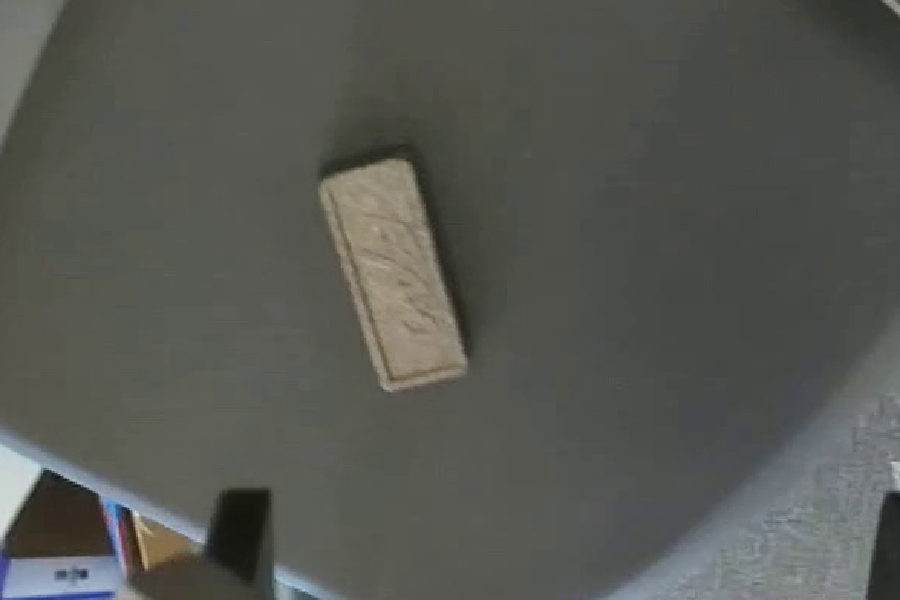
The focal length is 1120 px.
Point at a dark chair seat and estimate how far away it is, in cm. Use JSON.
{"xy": [605, 121], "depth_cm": 55.2}
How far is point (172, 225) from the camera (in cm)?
60.6
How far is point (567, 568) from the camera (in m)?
0.677
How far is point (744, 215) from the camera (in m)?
0.565
